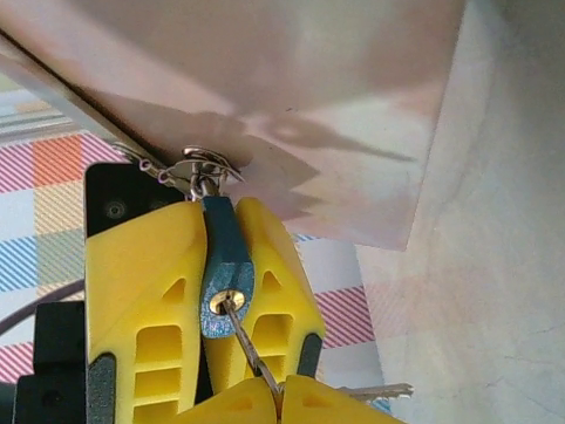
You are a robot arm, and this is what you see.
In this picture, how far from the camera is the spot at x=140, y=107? approx. 9.5cm
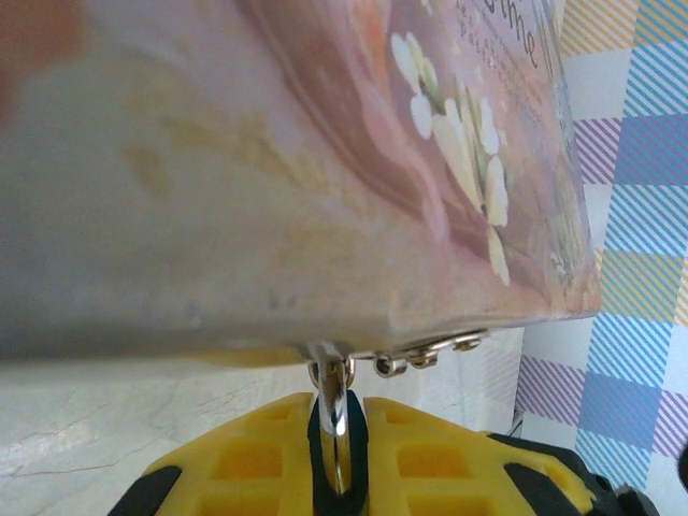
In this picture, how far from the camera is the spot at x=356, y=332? approx. 6.6cm
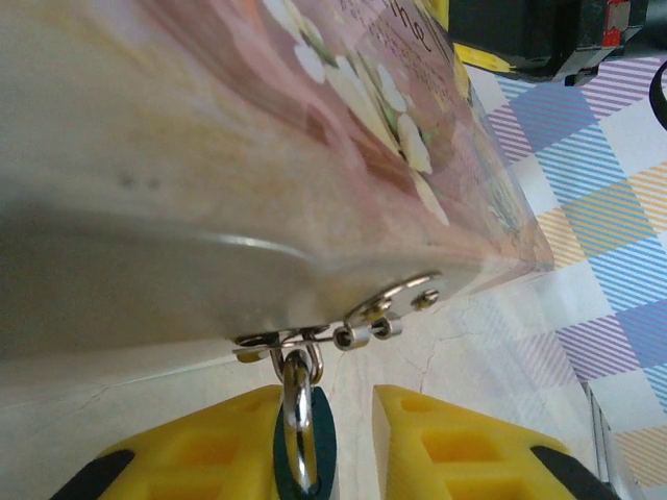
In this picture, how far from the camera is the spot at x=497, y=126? approx. 63.4cm
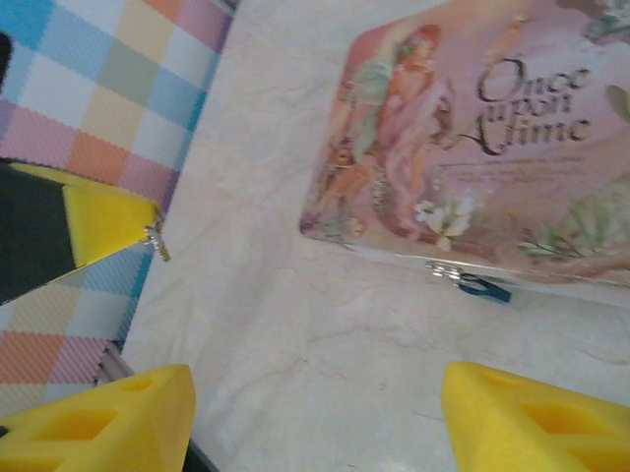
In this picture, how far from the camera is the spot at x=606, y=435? approx. 6.0cm
